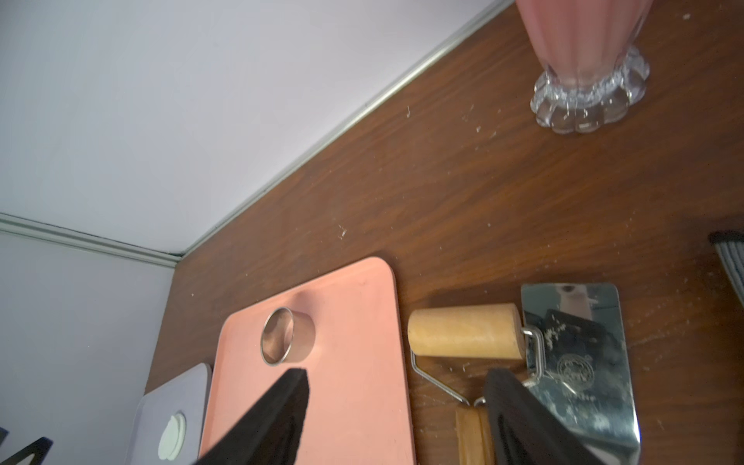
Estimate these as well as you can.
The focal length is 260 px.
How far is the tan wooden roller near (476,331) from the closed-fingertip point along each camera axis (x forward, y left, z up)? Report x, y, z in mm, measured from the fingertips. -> 128, -79, -25
